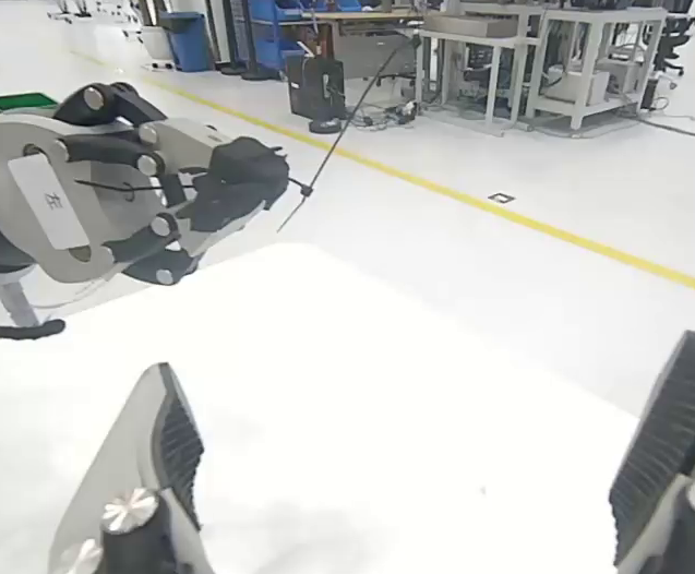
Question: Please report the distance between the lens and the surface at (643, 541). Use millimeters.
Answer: Approx. 63mm.

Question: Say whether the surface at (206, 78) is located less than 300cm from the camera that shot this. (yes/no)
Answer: No.

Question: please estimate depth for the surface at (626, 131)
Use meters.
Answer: Approx. 3.666m.

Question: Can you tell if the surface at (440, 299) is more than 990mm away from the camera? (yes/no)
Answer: Yes.

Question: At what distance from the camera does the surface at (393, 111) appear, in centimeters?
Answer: Approx. 391.0cm.

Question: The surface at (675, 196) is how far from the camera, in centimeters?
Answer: Approx. 259.8cm.

